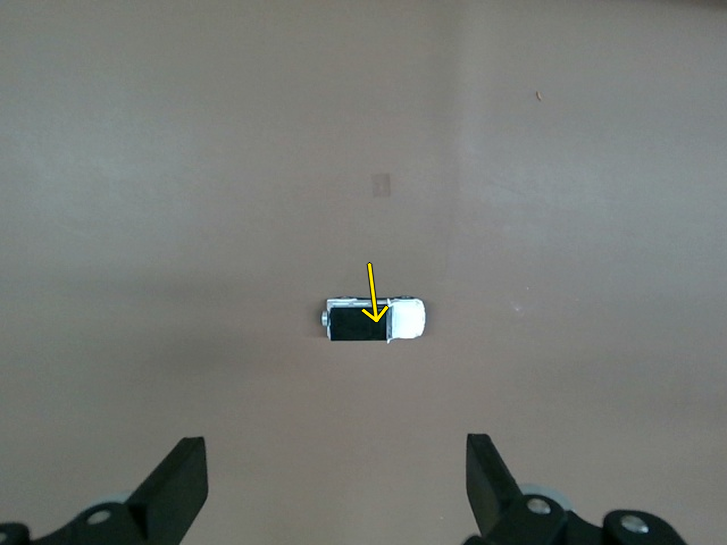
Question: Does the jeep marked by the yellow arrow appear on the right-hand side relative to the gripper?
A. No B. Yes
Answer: B. Yes

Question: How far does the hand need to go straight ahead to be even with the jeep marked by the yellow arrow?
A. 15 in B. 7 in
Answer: A. 15 in

